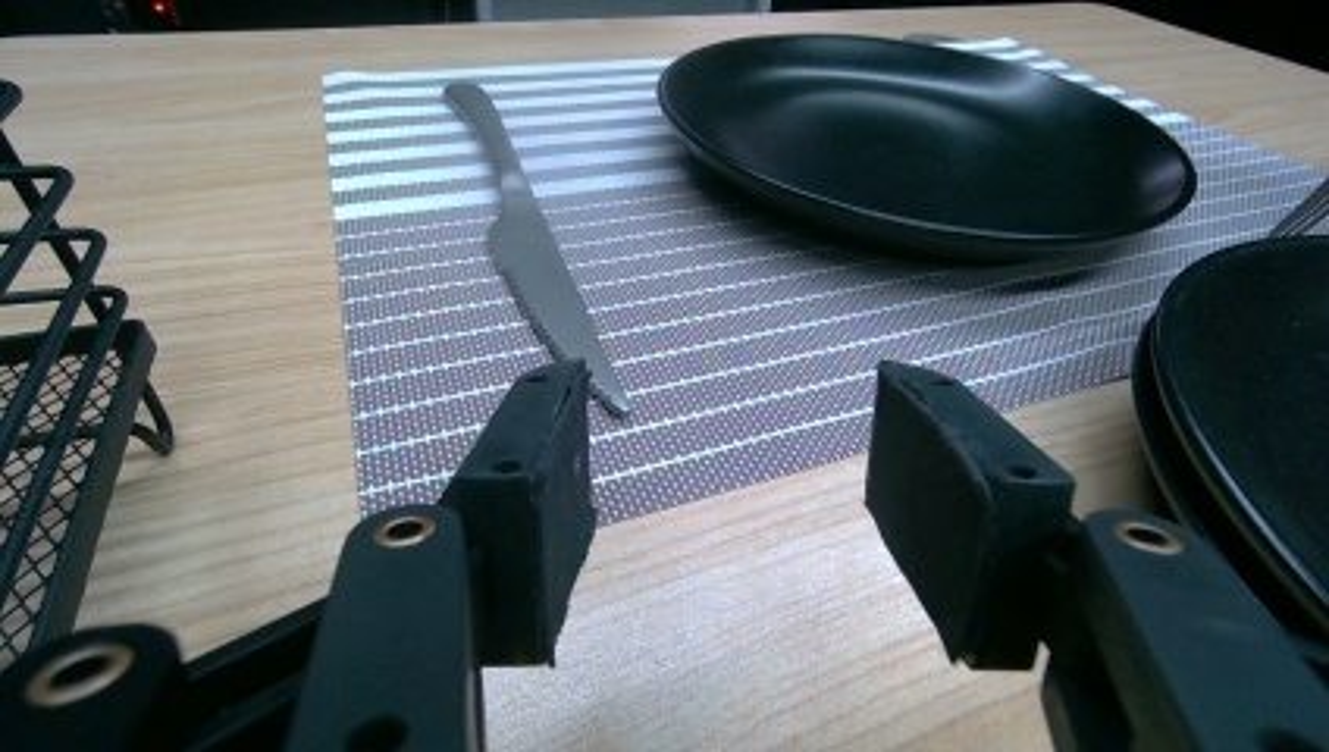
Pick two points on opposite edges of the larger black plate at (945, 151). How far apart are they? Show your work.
Physical span ≈ 19.2 cm
Opposite edges: (659, 100), (1189, 199)
Span in the image = √((1189 - 659)² + (199 - 100)²) = 539 px
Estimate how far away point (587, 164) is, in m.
0.280
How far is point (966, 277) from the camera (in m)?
0.237
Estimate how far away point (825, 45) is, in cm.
34.6
